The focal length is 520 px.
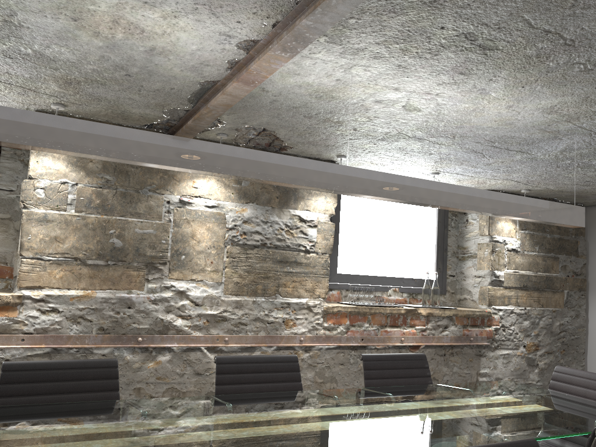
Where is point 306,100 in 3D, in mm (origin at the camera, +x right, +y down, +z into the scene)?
(43, -620, 2601)

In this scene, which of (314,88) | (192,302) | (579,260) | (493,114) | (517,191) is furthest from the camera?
(579,260)

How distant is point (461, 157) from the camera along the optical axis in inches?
141

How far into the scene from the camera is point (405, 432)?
1933 mm

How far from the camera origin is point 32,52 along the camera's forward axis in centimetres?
220

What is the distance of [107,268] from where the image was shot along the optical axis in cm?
315

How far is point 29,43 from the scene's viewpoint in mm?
2118

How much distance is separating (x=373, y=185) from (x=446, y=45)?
626 mm

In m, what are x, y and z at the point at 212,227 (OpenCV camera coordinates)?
(-0.58, 0.03, 3.46)

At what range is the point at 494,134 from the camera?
2979 millimetres

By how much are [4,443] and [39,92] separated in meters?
1.86

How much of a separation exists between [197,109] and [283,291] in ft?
4.80

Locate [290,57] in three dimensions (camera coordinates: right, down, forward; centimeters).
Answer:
(-3, -61, 189)

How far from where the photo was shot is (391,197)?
7.40 ft

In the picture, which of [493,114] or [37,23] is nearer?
[37,23]

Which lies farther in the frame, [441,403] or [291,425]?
[441,403]

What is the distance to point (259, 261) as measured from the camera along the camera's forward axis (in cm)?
360

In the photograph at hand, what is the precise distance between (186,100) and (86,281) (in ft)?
4.14

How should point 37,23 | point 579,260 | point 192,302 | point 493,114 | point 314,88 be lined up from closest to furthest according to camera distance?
point 37,23, point 314,88, point 493,114, point 192,302, point 579,260

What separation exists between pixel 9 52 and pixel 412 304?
11.6 ft

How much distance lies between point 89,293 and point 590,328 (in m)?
4.65

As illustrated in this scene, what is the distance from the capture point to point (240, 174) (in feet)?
6.38

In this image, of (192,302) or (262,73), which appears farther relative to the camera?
(192,302)
